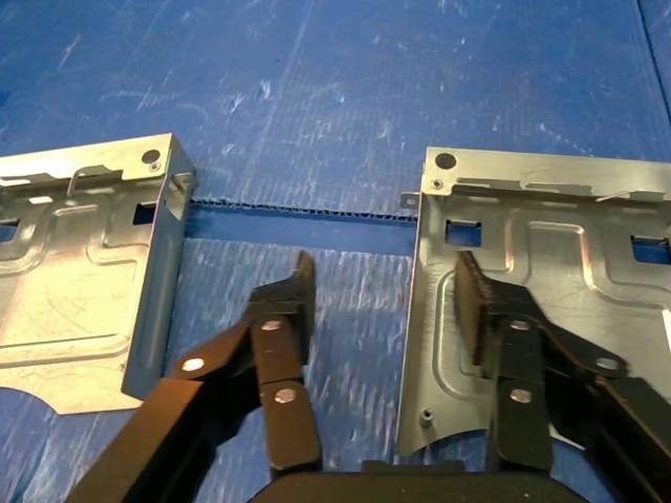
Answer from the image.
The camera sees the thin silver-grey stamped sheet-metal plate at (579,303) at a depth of 6.5 inches.
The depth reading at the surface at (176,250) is 7.6 inches.
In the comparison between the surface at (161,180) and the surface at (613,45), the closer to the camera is the surface at (161,180).
